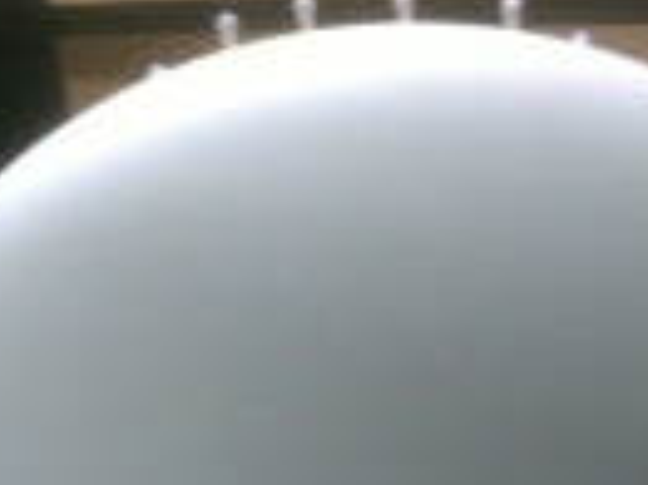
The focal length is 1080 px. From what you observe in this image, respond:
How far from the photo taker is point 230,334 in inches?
2.66

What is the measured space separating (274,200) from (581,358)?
0.021 meters

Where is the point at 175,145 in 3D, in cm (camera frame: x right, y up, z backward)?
(-1.0, 0.6, -7.1)

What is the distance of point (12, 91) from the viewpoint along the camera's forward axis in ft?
4.449

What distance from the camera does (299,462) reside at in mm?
67

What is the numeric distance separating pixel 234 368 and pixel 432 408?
0.041ft

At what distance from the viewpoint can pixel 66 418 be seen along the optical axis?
0.224 feet

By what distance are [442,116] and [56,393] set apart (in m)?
0.031

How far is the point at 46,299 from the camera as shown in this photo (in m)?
0.070

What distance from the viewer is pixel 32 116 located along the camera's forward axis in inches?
53.71

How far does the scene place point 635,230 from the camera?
6.9cm

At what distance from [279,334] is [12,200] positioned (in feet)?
0.071

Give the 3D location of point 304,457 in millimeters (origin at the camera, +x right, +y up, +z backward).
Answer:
(-1, -13, -67)

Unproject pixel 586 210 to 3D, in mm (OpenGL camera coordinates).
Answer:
(16, 2, -69)

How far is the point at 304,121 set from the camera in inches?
2.78

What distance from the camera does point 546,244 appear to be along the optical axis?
0.224 ft
